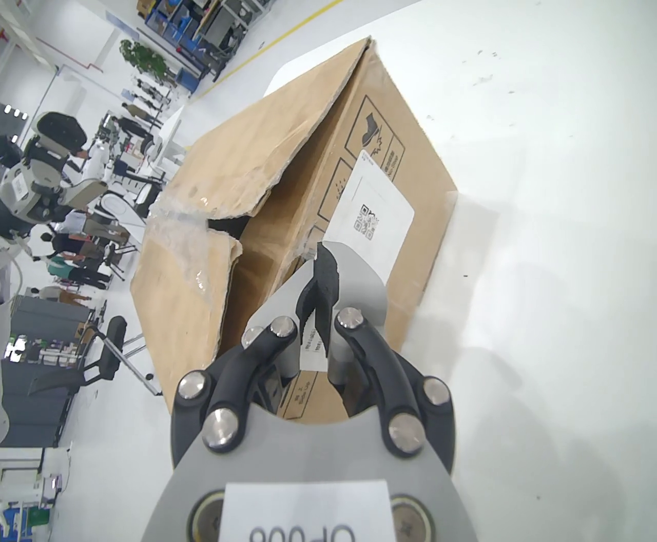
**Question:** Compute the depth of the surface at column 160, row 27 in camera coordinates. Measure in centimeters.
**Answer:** 418

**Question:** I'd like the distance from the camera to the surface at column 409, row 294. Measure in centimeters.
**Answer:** 21

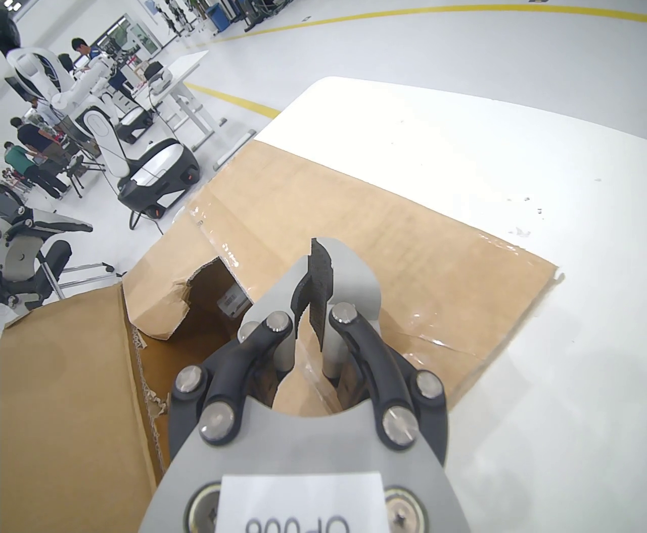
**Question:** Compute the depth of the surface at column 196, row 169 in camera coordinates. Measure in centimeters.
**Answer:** 201

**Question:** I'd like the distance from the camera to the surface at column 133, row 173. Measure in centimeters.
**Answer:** 187

